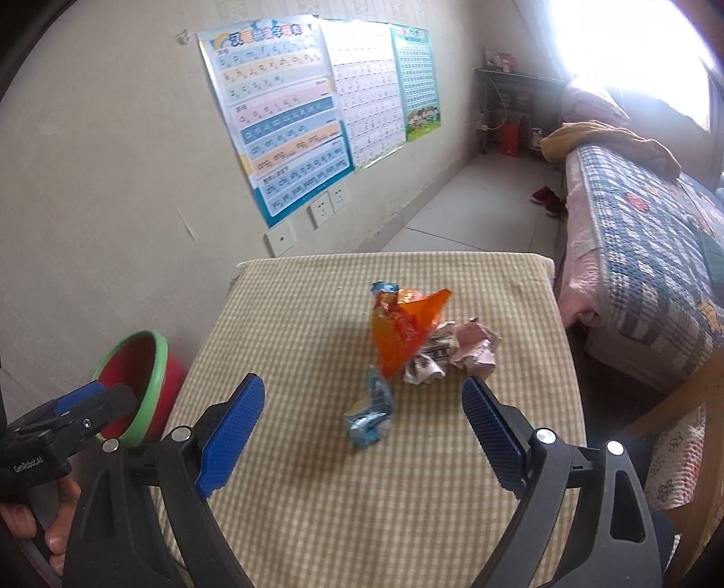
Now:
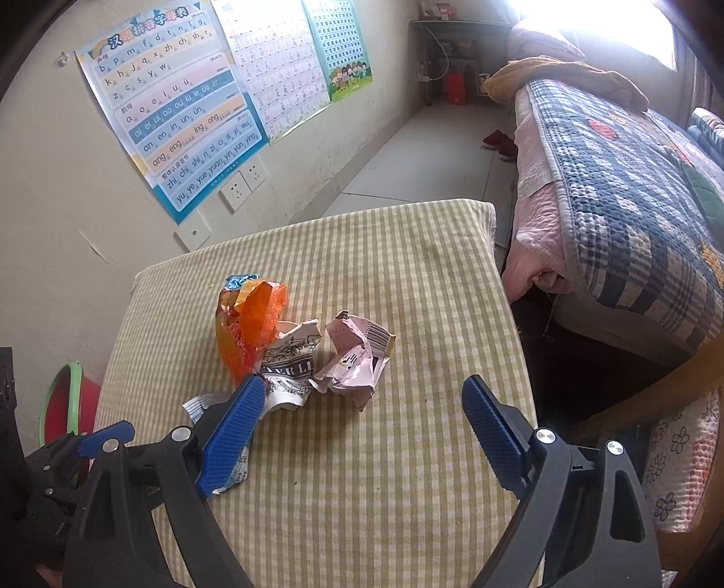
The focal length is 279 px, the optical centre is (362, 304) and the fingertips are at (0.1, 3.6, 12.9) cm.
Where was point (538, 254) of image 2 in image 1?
[583, 298]
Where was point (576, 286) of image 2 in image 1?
[606, 322]
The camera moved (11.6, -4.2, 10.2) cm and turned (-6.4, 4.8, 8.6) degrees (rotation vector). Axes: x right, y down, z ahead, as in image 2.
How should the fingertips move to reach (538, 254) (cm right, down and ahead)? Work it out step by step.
In image 1: (583, 298)
Lens distortion: too large to triangulate
Depth ≈ 22.6 cm
Right of the camera ≈ 16.8 cm
Down from the camera ≈ -4.8 cm
From the fingertips = (right, down, depth) − fingertips = (16.8, -4.8, 22.6) − (0.1, 3.6, 12.9) = (16.7, -8.4, 9.7) cm
Between the fingers? no
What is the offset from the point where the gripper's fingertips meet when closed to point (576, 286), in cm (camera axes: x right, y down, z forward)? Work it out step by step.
In image 1: (606, 322)
Lens distortion: too large to triangulate
Depth ≈ 20.3 cm
Right of the camera ≈ 19.9 cm
Down from the camera ≈ -1.6 cm
From the fingertips = (right, down, depth) − fingertips = (19.9, -1.6, 20.3) − (0.1, 3.6, 12.9) = (19.8, -5.2, 7.4) cm
Between the fingers? no
